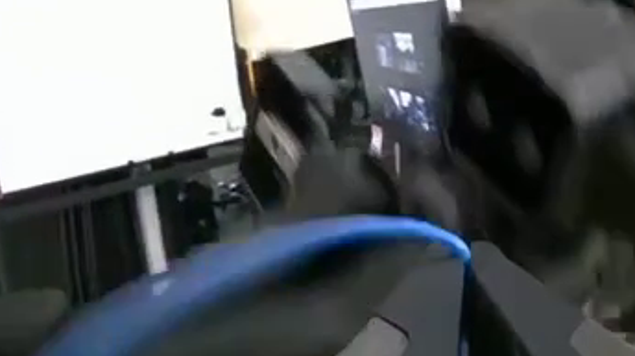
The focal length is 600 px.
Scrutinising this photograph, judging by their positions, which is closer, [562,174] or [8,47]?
[562,174]

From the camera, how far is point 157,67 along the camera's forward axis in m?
2.84

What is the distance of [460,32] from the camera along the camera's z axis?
0.15 m

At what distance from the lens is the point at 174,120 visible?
9.599 ft

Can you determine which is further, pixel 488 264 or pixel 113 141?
pixel 113 141

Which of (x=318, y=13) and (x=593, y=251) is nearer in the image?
(x=593, y=251)

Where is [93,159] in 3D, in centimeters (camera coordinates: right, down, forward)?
(-93.7, -8.1, 269.5)

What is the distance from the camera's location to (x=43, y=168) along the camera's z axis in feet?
8.39

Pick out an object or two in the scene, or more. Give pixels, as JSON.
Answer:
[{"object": "blue cord", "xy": [290, 264]}]

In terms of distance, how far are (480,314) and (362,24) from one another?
1220 millimetres

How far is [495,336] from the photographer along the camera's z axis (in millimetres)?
75

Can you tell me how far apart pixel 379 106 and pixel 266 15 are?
2.10 meters

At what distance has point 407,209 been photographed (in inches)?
6.29

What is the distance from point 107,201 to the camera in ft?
9.65

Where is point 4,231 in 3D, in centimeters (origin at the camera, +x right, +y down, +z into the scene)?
(-117.6, 20.2, 246.7)

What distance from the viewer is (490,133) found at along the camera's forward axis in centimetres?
15.2

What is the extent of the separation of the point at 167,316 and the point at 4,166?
259.3cm

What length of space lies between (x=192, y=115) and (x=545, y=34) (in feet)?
9.62
